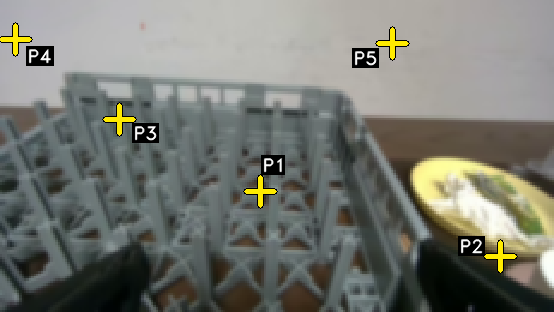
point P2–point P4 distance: 82.5 cm
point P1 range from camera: 35.5 cm
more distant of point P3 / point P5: point P5
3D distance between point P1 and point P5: 41.9 cm
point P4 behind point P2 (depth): 20.6 cm
